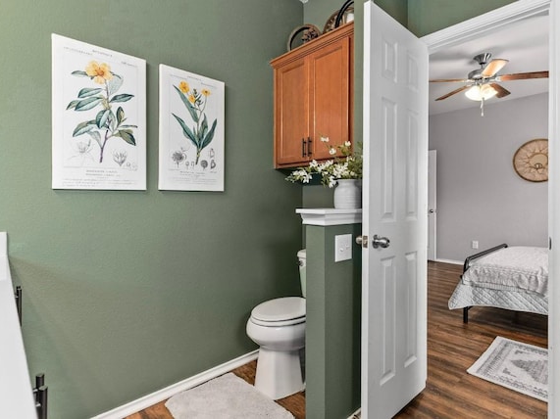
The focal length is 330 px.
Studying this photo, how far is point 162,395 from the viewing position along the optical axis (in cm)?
197

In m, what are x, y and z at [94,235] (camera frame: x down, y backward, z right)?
(0.13, -1.75, -0.96)

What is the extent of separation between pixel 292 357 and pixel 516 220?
4705 mm

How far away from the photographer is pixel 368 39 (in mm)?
1522

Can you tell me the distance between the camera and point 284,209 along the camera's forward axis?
2625 millimetres

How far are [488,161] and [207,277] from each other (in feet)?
16.8

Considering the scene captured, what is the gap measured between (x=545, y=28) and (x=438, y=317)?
9.13 feet

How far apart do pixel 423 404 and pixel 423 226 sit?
1.03m

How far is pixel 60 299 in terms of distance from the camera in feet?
5.41

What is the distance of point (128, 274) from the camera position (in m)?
1.86

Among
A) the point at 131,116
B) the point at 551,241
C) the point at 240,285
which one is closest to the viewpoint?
the point at 551,241

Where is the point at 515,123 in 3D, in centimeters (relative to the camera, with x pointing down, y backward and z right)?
(-132, -498, 363)

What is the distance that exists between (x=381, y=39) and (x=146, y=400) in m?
2.32

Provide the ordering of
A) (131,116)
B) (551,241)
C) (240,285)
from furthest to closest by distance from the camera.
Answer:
1. (240,285)
2. (131,116)
3. (551,241)

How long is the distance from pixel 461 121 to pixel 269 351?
5320mm

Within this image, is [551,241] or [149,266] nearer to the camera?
[551,241]

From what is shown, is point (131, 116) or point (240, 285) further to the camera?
point (240, 285)

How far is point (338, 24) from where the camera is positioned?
216 cm

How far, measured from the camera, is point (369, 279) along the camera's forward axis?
5.06 feet

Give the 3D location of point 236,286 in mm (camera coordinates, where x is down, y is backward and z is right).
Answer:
(541, -2336, -301)

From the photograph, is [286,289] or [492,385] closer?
[492,385]

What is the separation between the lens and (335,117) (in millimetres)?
2121

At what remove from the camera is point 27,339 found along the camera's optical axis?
1.57 meters
